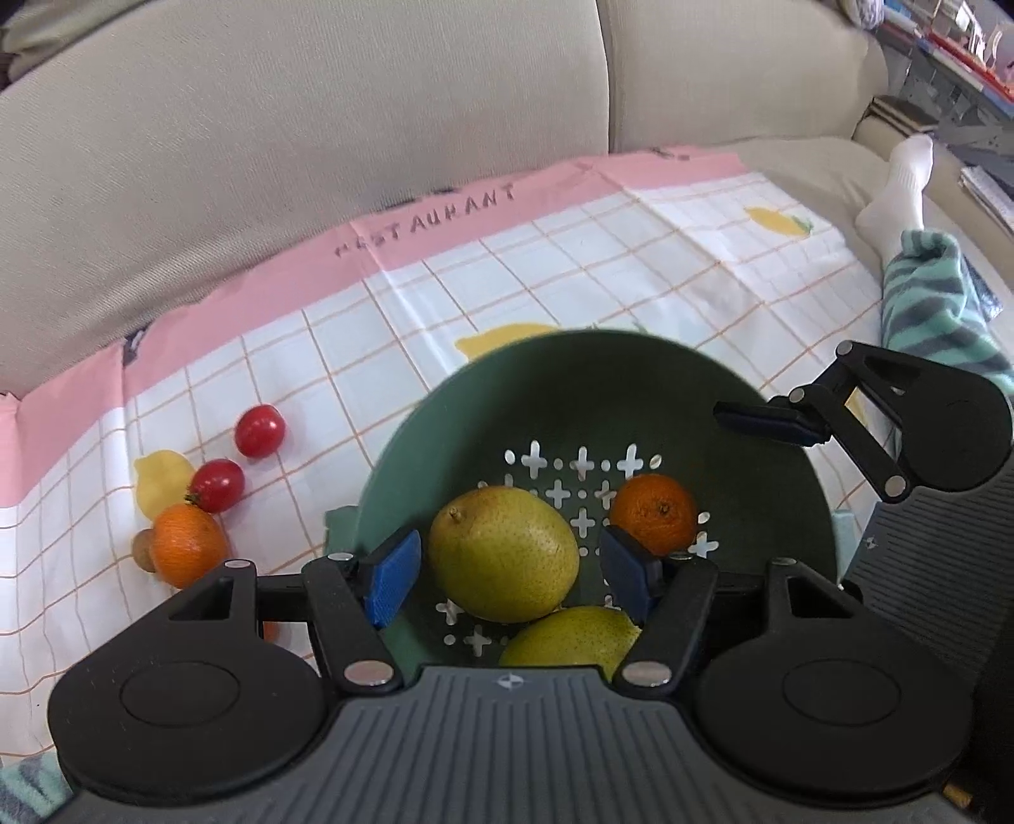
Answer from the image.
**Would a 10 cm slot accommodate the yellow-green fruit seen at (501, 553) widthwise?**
yes

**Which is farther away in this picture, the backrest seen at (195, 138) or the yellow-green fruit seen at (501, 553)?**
the backrest

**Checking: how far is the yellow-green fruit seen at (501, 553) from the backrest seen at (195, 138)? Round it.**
39 cm

